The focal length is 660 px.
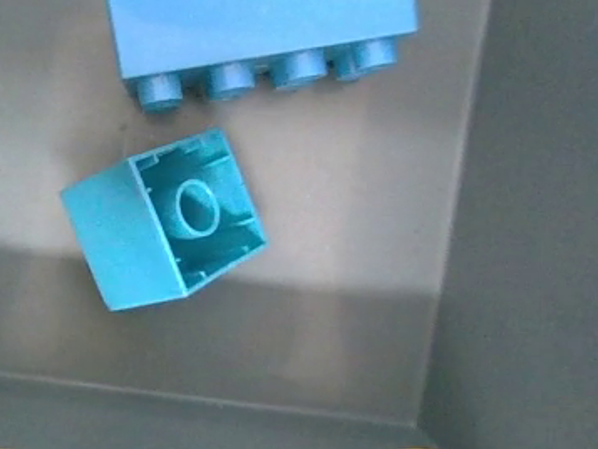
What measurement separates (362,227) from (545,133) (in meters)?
0.05

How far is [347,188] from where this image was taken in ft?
0.57

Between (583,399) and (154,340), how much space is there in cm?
9.8

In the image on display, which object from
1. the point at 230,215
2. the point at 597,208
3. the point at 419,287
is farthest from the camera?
the point at 419,287

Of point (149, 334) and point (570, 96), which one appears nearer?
point (570, 96)

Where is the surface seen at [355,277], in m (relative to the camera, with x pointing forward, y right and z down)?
(0.177, 0.014, 0.014)

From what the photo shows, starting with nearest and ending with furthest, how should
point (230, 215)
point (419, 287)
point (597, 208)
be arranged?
point (597, 208)
point (230, 215)
point (419, 287)

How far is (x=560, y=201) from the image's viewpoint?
138 mm

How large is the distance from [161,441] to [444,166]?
9.9cm

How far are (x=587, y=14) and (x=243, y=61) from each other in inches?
2.69

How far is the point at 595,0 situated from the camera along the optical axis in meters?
0.14

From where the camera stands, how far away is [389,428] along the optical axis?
0.18m

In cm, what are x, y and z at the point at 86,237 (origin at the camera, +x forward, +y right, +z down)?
(14.5, -4.9, 0.3)

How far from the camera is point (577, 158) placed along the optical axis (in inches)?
5.30

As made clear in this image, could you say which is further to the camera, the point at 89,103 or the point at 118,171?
the point at 89,103

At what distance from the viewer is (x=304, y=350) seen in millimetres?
176

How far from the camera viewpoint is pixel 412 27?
14.2 cm

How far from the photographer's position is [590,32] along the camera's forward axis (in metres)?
0.14

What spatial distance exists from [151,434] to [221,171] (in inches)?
2.53

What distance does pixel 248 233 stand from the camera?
0.525 ft

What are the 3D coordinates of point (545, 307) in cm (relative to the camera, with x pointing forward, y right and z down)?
(13.7, 4.8, 1.6)

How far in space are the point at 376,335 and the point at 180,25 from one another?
0.312ft
